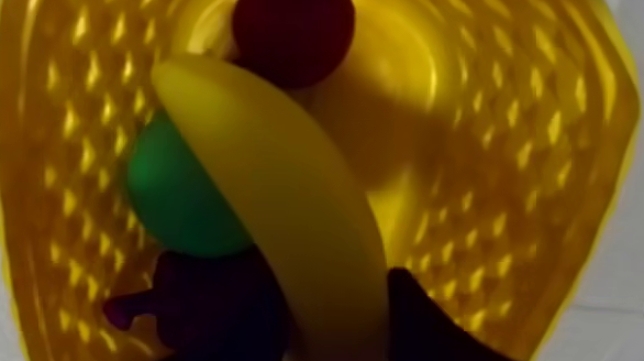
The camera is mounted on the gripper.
more distant of the surface at (508, 251) / the surface at (639, 68): surface at (639, 68)
Euclidean distance the surface at (534, 199) to the surface at (32, 45) (millimeters): 172
the surface at (75, 205) depth beyond the surface at (32, 45) (millimeters): 40
camera depth of the surface at (57, 177) (millimeters): 114
measured depth of the surface at (534, 199) (millimeters): 149
the surface at (480, 314) depth (from camera) (millimeters): 167
distance between the surface at (508, 251) and the surface at (480, 314) (millimeters): 31
dist the surface at (75, 205) to the surface at (57, 177) (millimeters): 15
